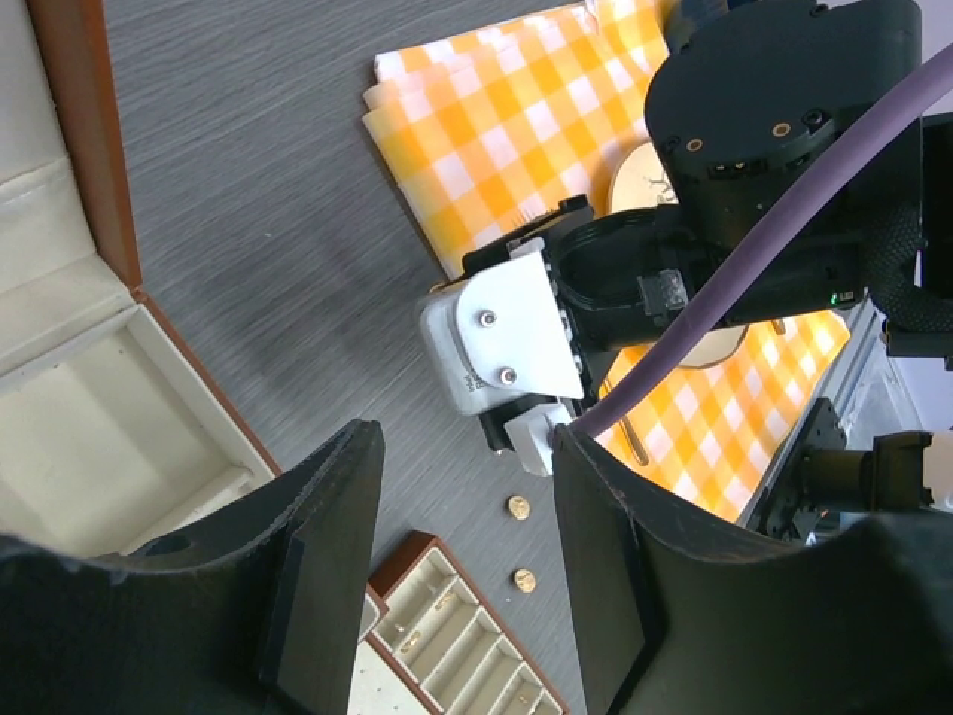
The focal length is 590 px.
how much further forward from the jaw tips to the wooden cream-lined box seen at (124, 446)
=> 5.3 centimetres
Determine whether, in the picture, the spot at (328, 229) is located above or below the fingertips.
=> above
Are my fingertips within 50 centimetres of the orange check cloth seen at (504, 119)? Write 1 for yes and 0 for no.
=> 1
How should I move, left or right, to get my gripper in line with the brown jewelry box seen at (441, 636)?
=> left
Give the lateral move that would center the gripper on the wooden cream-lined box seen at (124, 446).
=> 15.1 centimetres to the left
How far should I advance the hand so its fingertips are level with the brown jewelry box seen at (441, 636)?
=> 1.0 centimetres
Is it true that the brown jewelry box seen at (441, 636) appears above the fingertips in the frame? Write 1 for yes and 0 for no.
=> 0
